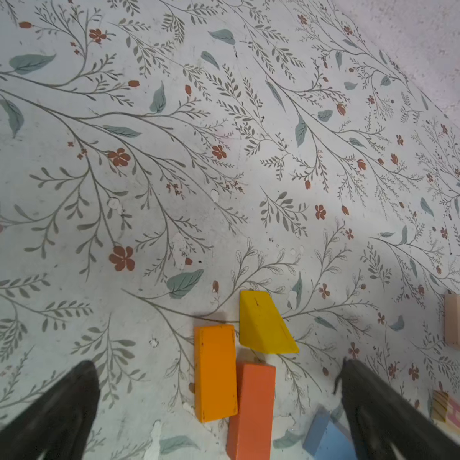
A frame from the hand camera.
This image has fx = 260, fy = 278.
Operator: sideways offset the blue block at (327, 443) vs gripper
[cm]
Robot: Right 8.7 centimeters
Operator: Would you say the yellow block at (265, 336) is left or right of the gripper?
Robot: Right
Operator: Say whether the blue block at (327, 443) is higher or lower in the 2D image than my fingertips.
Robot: Lower
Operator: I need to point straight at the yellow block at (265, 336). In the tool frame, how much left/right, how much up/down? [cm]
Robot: Right 3.3 centimeters, then down 6.4 centimeters
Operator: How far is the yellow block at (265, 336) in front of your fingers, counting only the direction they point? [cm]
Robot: 7.5 centimeters
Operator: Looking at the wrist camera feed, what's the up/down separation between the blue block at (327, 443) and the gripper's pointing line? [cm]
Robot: Down 15.5 centimeters
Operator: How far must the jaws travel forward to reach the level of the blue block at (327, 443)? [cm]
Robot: 5.2 centimeters
